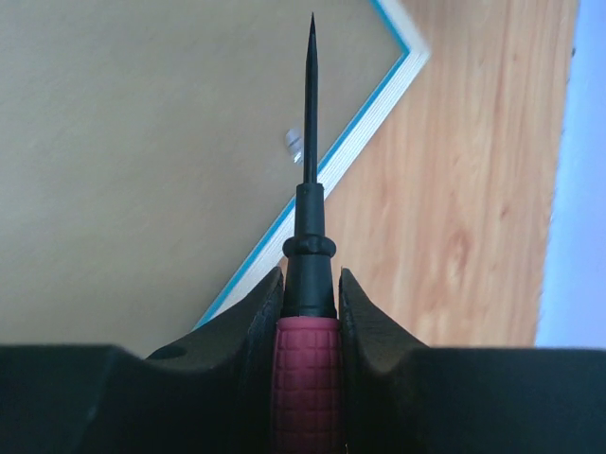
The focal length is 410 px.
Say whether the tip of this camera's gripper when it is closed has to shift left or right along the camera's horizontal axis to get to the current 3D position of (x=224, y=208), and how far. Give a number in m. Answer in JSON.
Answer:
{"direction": "left", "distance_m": 0.051}

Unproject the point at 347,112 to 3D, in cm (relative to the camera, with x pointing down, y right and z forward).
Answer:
(-8.1, 3.1, 28.6)

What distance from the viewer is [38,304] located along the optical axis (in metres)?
0.21

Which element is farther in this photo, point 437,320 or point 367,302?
point 437,320

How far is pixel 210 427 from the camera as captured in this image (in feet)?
0.20

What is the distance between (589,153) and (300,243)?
1.509 feet

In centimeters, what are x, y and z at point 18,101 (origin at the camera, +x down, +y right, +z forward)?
(-5.9, -13.3, 19.8)

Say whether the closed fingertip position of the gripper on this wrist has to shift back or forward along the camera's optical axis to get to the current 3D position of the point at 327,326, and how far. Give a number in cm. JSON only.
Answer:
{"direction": "back", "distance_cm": 3.8}

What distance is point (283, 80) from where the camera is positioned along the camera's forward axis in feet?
0.84

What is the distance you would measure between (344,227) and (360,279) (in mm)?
46

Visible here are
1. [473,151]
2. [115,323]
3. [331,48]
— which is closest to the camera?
[115,323]

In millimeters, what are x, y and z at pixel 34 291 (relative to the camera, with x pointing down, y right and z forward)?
(32, -133, 210)

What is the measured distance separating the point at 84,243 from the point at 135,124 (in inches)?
2.69

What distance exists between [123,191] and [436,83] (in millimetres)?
255

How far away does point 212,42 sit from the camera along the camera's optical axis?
0.23 metres

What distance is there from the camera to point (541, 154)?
0.42m

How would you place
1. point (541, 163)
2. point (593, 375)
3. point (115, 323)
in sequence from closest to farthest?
point (593, 375) < point (115, 323) < point (541, 163)

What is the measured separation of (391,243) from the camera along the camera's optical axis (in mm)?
330

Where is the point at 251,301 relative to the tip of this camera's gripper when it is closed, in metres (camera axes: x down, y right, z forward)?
(0.001, -0.017, -0.038)

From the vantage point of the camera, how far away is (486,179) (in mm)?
380

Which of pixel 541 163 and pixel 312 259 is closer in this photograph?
pixel 312 259

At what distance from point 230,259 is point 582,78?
0.45 metres

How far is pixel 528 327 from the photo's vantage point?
1.494 ft

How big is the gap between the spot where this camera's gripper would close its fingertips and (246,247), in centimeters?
12.1

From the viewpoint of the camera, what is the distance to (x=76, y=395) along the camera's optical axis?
3.6 cm

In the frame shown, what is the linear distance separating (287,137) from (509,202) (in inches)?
10.39
